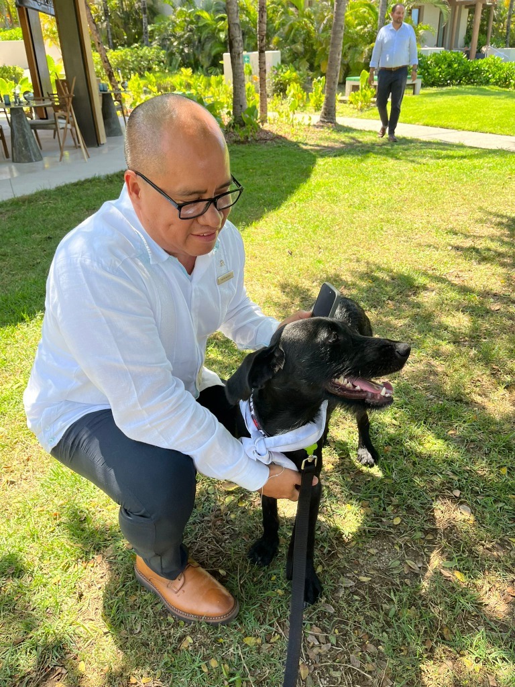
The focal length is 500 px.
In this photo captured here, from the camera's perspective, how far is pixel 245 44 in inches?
976

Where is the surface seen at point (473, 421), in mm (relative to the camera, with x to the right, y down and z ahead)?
(1347, 488, 3115)

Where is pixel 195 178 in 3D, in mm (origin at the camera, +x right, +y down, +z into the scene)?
(-211, -562, 1696)

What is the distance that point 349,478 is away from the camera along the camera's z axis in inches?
112

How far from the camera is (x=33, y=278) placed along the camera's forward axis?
16.7ft

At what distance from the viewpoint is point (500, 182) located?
25.3ft

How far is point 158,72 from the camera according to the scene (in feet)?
77.9

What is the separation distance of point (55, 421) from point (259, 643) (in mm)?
1248

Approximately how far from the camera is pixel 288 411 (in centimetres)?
218

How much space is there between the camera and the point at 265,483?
197 centimetres

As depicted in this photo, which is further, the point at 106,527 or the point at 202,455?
the point at 106,527

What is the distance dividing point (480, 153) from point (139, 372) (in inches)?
380

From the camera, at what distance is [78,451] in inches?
79.1

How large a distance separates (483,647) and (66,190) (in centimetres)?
791

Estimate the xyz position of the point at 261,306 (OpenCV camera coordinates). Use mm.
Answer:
(39, -335, 4492)

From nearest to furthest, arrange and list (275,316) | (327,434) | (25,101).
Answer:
1. (327,434)
2. (275,316)
3. (25,101)

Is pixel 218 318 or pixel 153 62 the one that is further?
pixel 153 62

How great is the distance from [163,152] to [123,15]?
132 ft

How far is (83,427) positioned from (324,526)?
1.34m

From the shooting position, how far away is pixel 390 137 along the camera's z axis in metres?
11.0

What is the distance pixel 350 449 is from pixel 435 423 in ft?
1.92

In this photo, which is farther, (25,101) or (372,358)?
(25,101)

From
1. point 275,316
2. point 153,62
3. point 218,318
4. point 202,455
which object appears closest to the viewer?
point 202,455
